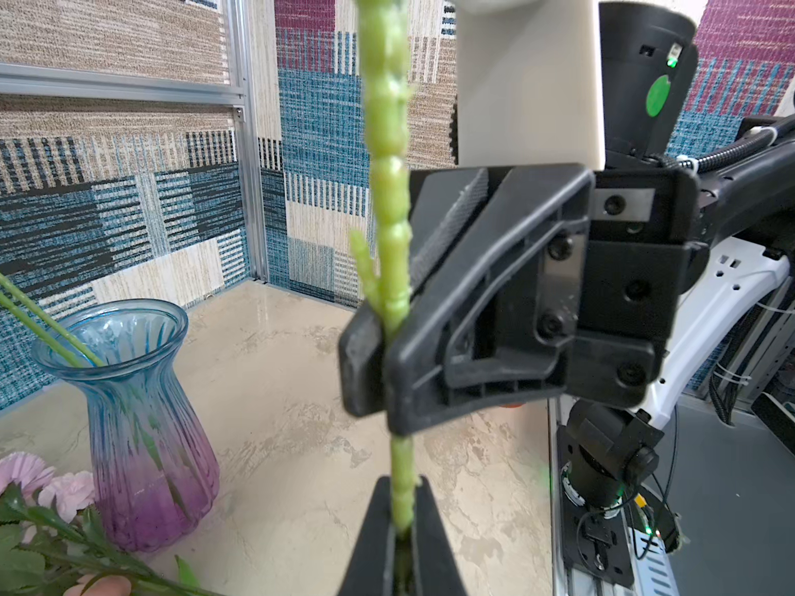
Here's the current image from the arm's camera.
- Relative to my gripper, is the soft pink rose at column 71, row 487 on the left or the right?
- Left
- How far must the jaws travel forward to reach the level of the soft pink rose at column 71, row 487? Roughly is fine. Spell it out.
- One hundred seventy-one millimetres
